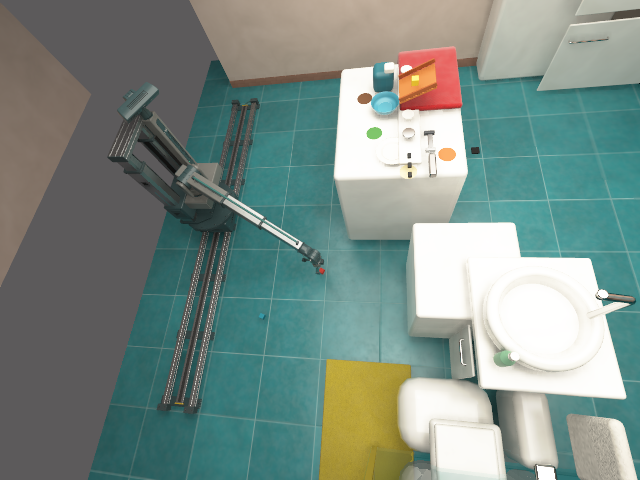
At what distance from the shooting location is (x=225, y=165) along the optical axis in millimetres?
3107

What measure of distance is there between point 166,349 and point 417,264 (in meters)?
1.93

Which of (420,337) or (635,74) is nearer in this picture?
(420,337)

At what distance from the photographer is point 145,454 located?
2.21 meters

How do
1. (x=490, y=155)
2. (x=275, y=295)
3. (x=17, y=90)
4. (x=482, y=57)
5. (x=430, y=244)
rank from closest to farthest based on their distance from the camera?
(x=430, y=244) < (x=275, y=295) < (x=490, y=155) < (x=482, y=57) < (x=17, y=90)

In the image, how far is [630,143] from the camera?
2.50m

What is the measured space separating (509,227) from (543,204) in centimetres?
96.9

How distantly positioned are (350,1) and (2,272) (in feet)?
12.51

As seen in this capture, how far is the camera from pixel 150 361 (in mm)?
2462

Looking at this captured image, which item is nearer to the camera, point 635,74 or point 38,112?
point 635,74

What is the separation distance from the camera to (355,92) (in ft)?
6.71

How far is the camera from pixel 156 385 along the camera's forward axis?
2.38 meters

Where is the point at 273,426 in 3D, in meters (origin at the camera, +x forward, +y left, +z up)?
(2.143, 0.299, -1.198)

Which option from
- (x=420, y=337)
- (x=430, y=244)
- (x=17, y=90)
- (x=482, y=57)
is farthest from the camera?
(x=17, y=90)

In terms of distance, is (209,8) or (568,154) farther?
(209,8)

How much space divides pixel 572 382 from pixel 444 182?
104.5cm

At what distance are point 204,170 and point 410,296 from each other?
170.8 cm

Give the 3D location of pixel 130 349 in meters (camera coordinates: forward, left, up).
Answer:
(2.528, 1.436, -0.830)

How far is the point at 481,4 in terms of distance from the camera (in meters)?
2.60

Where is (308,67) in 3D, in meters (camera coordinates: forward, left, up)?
(3.238, 0.112, 1.675)

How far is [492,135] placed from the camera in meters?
2.74

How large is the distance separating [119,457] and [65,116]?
340.5 cm

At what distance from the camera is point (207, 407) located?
7.417 ft
